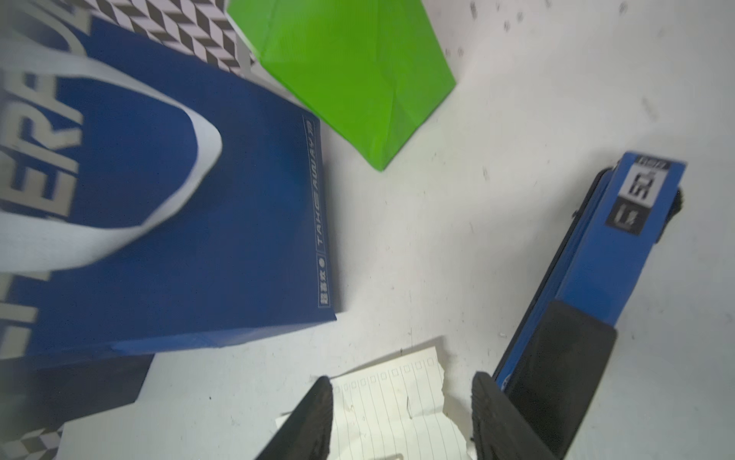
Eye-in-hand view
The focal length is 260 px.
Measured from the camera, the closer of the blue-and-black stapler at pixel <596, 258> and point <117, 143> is the blue-and-black stapler at pixel <596, 258>.
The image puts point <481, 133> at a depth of 20.5cm.
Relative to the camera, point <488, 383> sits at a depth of 8.3cm.
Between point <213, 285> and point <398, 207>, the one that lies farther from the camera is point <398, 207>.
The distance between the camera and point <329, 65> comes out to 16.0cm.
